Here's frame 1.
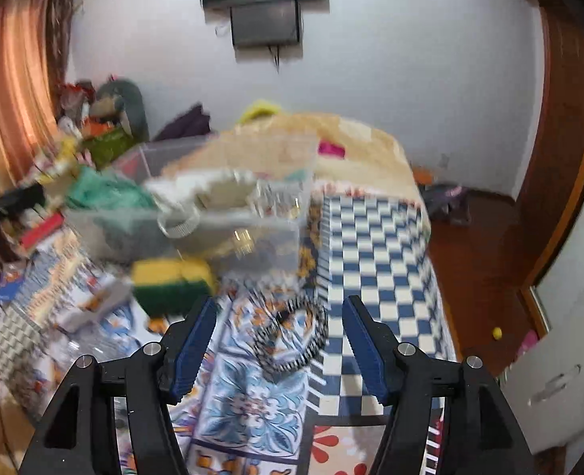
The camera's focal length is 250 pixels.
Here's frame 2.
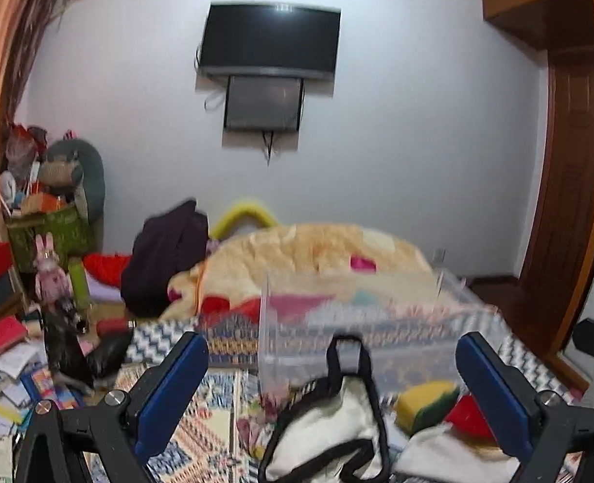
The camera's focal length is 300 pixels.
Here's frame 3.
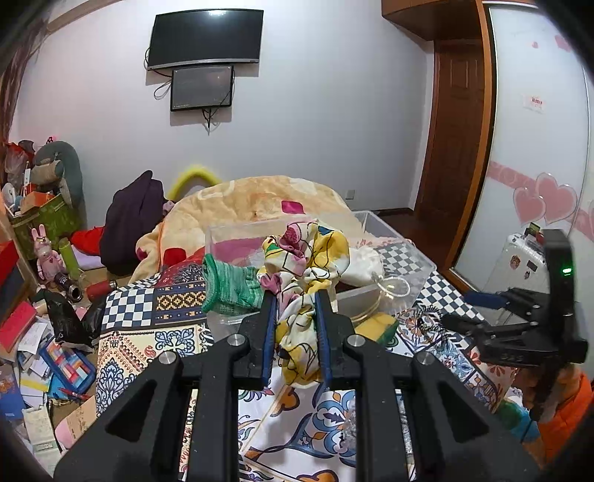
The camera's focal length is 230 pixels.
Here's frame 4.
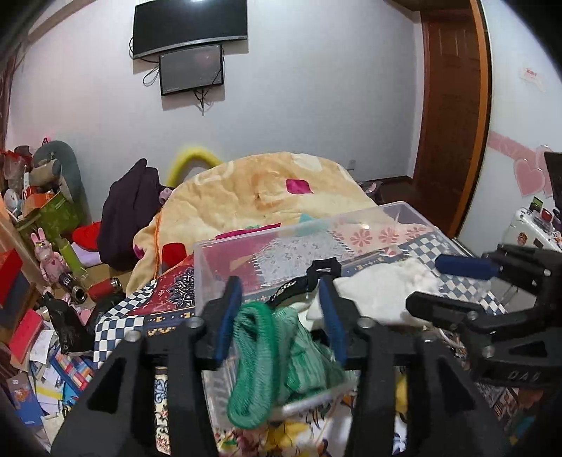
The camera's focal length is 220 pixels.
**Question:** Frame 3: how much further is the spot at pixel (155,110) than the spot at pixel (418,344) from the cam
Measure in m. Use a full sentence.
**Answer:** Relative to the spot at pixel (418,344), the spot at pixel (155,110) is further back by 0.855 m.

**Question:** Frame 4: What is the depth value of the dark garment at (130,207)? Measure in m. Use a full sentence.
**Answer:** Looking through the camera, the dark garment at (130,207) is about 0.600 m away.

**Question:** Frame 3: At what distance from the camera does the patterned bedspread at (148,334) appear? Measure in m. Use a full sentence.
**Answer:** The camera is separated from the patterned bedspread at (148,334) by 0.215 m.

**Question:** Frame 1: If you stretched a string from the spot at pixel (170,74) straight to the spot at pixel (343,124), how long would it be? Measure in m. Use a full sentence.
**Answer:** The spot at pixel (343,124) lies at a distance from the spot at pixel (170,74) of about 1.331 m.

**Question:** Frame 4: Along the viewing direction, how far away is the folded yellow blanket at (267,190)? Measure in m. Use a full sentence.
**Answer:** Looking through the camera, the folded yellow blanket at (267,190) is about 0.685 m away.

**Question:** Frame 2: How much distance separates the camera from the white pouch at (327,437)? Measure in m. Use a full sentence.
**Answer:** The white pouch at (327,437) lies at roughly 0.184 m from the camera.

